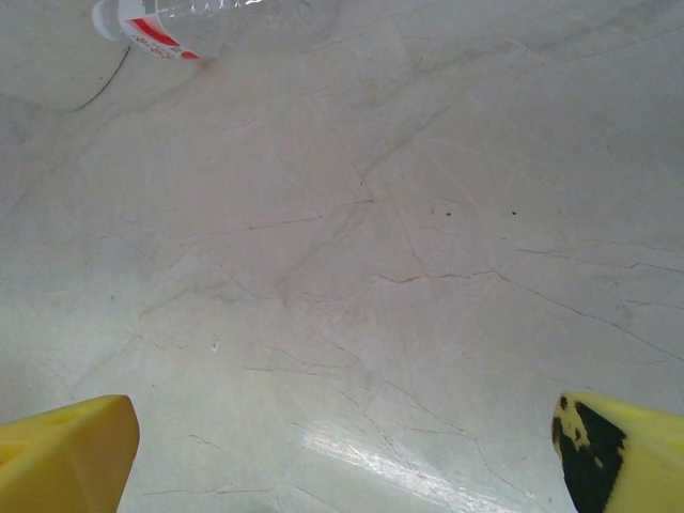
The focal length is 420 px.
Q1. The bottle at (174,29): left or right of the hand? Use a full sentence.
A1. To line up with the bottle at (174,29), the gripper must shift left.

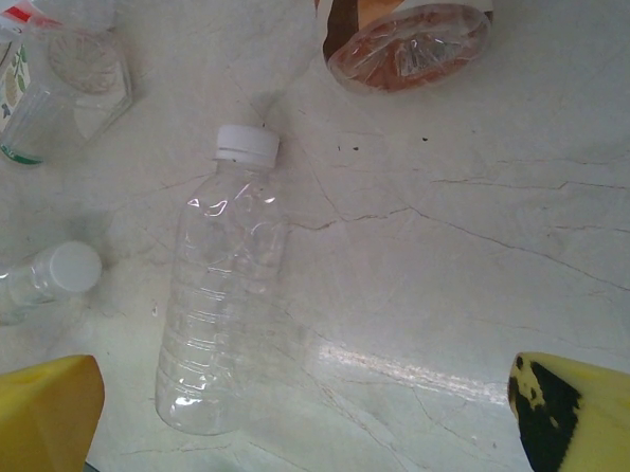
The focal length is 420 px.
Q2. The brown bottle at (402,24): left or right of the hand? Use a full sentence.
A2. To line up with the brown bottle at (402,24), the gripper must shift right.

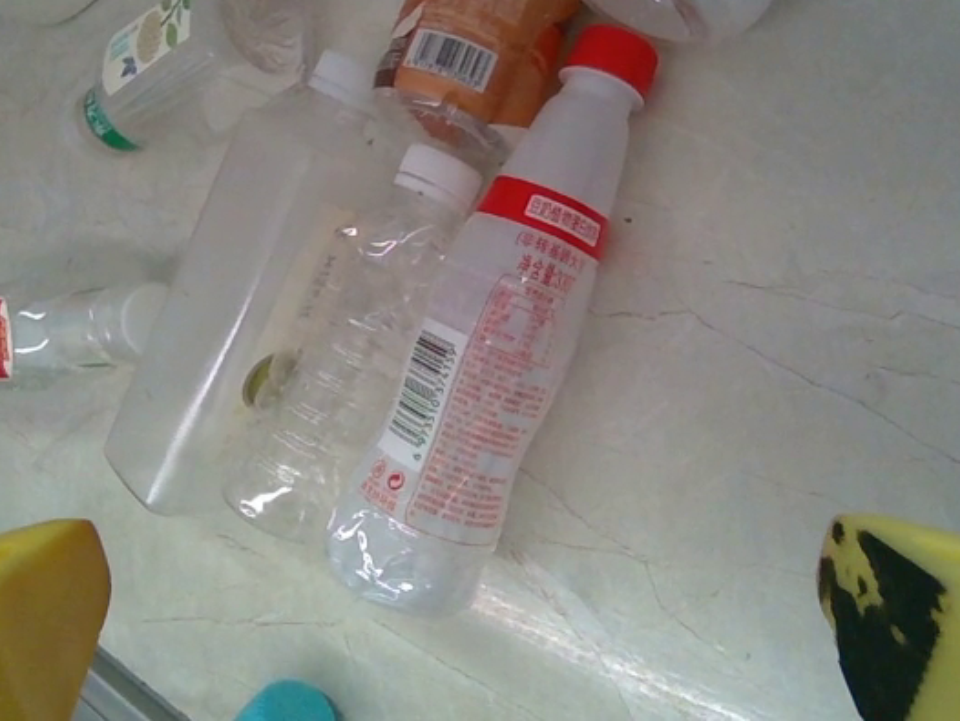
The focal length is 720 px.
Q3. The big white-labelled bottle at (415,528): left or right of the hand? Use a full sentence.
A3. To line up with the big white-labelled bottle at (415,528), the gripper must shift left.

